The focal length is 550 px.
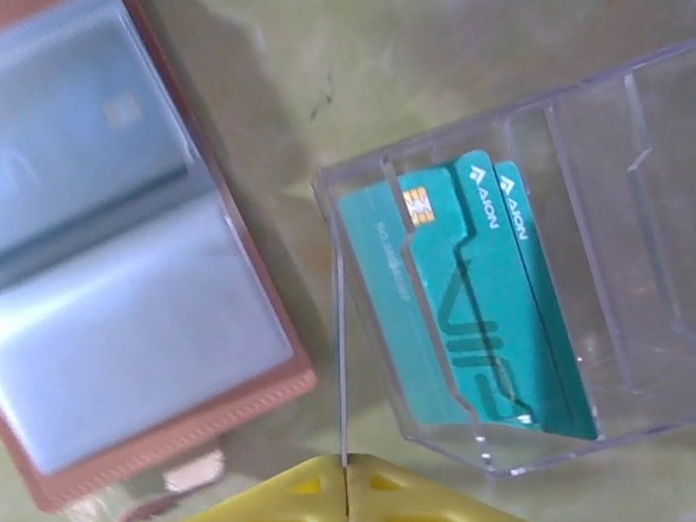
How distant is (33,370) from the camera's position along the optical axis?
6.86 inches

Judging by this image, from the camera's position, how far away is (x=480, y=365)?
17.5cm

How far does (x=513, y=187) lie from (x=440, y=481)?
122mm

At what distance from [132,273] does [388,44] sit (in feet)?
0.38

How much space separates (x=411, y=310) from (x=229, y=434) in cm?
8.1

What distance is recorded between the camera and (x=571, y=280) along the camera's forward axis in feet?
0.69

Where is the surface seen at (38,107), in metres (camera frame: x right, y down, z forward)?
(-0.097, -0.048, 0.168)

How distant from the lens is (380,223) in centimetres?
18.0

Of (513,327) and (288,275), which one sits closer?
(513,327)

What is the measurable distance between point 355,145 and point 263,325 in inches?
2.77

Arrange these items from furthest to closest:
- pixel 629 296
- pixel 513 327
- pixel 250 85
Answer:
1. pixel 629 296
2. pixel 250 85
3. pixel 513 327

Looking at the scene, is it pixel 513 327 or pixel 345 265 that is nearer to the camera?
pixel 513 327

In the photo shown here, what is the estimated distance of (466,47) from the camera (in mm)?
195

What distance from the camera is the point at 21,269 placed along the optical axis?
171 millimetres

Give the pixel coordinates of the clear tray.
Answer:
(669, 127)

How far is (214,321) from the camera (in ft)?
0.59

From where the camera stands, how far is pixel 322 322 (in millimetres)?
199

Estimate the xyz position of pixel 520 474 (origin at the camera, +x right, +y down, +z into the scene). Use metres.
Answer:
(0.068, 0.084, 0.214)
